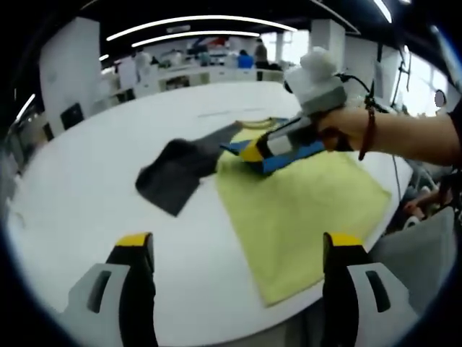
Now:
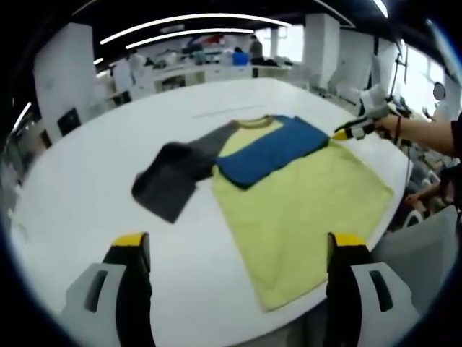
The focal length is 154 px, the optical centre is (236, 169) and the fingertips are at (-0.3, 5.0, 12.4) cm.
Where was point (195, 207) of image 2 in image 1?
[199, 202]
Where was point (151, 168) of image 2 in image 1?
[156, 163]
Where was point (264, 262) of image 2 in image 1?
[265, 258]
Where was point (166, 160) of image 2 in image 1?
[170, 156]
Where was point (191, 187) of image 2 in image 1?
[195, 183]
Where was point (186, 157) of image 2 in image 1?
[191, 155]
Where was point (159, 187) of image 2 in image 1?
[163, 182]
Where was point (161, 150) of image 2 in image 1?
[166, 146]
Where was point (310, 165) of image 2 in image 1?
[311, 167]
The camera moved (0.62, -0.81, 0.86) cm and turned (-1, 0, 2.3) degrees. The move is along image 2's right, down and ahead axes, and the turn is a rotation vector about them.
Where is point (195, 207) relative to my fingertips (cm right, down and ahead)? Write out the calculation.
In image 1: (199, 202)
Lens distortion: small
Without the rotation = (199, 202) rotated by (1, 0, -2.3) degrees = (200, 201)
Disparity in y = 201 - 207 = -6 px, too small to triangulate
Depth ≈ 23.7 cm
Right of the camera ≈ -6.6 cm
Down from the camera ≈ 6.0 cm
Offset = (right, down, depth) - fingertips = (-6.6, 6.0, 23.7) - (-0.3, 5.0, 12.4) = (-6.3, 1.0, 11.3) cm
Between the fingers? no
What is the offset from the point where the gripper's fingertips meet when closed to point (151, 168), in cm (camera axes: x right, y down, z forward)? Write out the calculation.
In image 1: (156, 163)
Lens distortion: too large to triangulate
Depth ≈ 26.7 cm
Right of the camera ≈ -16.5 cm
Down from the camera ≈ -0.4 cm
Offset = (right, down, depth) - fingertips = (-16.5, -0.4, 26.7) - (-0.3, 5.0, 12.4) = (-16.2, -5.4, 14.3) cm
Between the fingers? no
